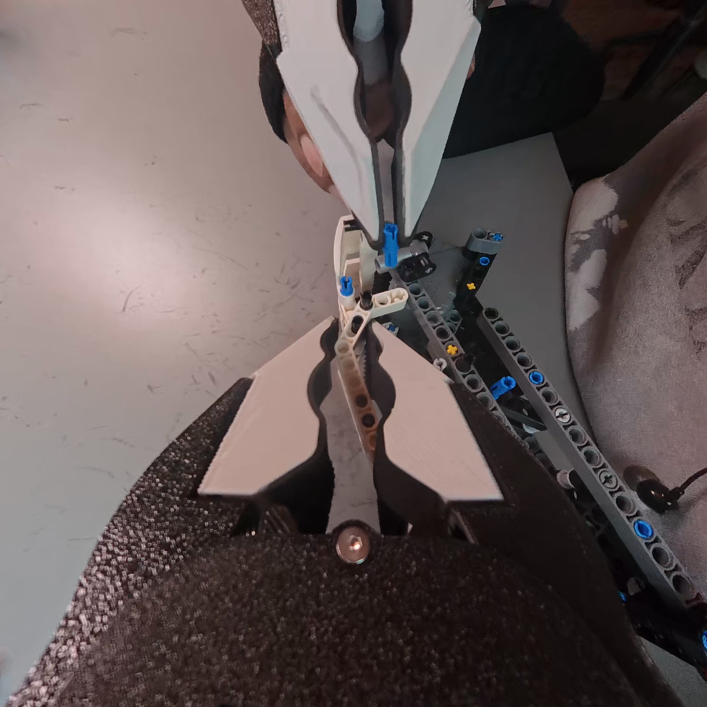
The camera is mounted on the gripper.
> Is distance camera to pixel (441, 59) smaller than 41 millimetres? Yes or no?
No
> Tell me the distance from the viewpoint to pixel (666, 574).
That's 94 millimetres.
> Tell me the distance from the camera to pixel (87, 488).
Somewhere near 168 millimetres.
> Tell me the distance from the camera to pixel (333, 490).
Looks like 165 millimetres.
> depth of pixel (44, 448)
Roughly 174 millimetres from the viewpoint.
> Guess how far pixel (586, 275) is from the lens.
The camera is 186 millimetres from pixel (586, 275).
